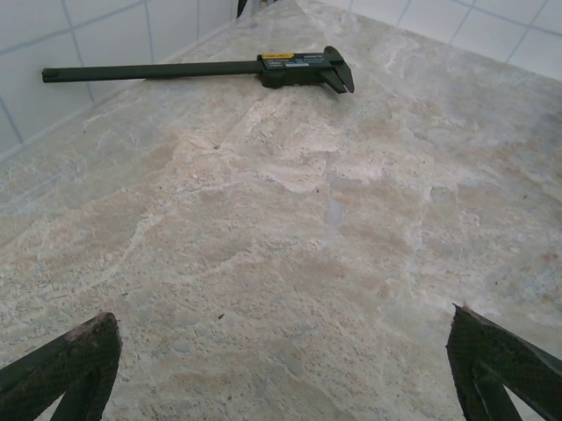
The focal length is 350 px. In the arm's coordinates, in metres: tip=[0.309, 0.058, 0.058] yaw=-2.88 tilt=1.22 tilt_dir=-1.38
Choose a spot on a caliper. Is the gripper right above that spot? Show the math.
Caliper: at (264, 69)
Spot straight below the gripper: (261, 386)
Error right in the image ≈ -0.007 m
Error up in the image ≈ 0.234 m
Image right, in the arm's axes = (cos(yaw), sin(yaw)) = (cos(-2.88), sin(-2.88)) = (-0.966, -0.259)
Image up, in the arm's axes = (-sin(yaw), cos(yaw)) = (0.259, -0.966)
Move = error right · image right + error up · image up = -0.007 · (-0.966, -0.259) + 0.234 · (0.259, -0.966) = (0.067, -0.224) m
Goal = tip + move = (0.309, 0.058) + (0.067, -0.224) = (0.376, -0.166) m
Length of the move = √(0.067² + (-0.224)²) = 0.234 m
Lined up (within 0.02 m)? 0.234 ≥ 0.02, so no
